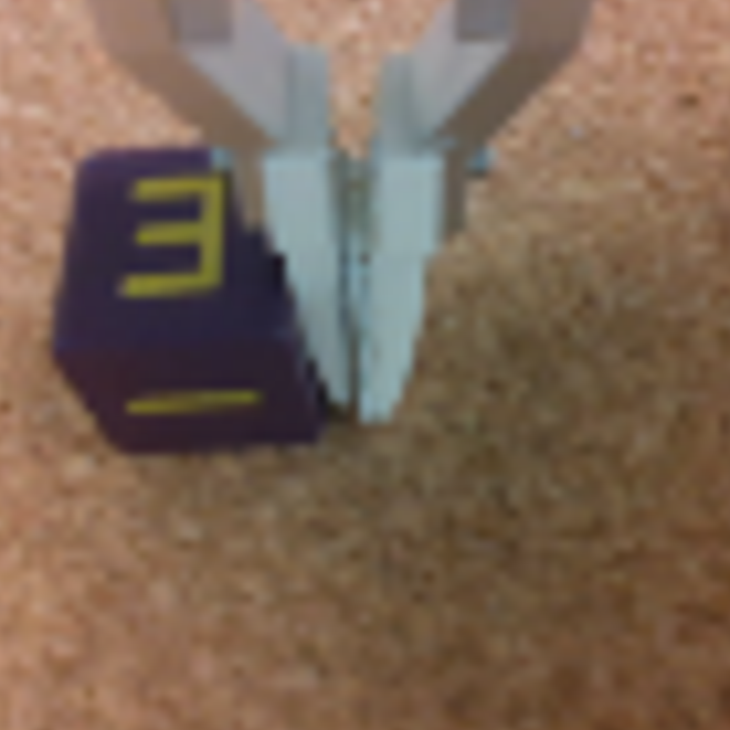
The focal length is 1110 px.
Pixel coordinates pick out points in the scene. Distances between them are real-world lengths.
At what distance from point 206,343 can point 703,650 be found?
0.362 ft

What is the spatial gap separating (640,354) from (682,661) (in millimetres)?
50

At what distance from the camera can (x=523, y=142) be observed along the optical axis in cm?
20.6

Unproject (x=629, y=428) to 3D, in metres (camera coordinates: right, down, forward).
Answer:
(0.042, 0.010, 0.176)

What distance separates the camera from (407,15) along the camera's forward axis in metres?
0.225

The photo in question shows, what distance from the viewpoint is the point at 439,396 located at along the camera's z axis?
0.183 meters

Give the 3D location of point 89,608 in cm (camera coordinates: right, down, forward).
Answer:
(-4.2, 3.7, 17.3)

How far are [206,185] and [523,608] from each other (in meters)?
0.117

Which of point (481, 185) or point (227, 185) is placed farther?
point (227, 185)

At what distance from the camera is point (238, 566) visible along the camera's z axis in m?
0.173

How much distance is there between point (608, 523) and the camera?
169mm

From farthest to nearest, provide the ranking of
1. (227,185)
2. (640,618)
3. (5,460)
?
(227,185), (5,460), (640,618)

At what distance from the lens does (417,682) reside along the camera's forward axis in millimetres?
161

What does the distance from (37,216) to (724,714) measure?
0.147m

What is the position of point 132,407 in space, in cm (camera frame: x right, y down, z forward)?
(-5.1, 0.9, 24.4)

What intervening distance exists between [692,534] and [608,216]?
0.196ft

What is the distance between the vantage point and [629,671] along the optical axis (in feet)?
0.519

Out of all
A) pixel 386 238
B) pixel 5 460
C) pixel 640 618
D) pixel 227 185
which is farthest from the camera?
pixel 227 185

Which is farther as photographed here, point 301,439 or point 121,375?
point 121,375

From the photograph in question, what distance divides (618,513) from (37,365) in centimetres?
10.2

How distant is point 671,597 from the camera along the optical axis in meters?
0.163

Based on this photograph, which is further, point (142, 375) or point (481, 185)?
point (142, 375)

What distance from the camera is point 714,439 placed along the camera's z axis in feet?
0.569
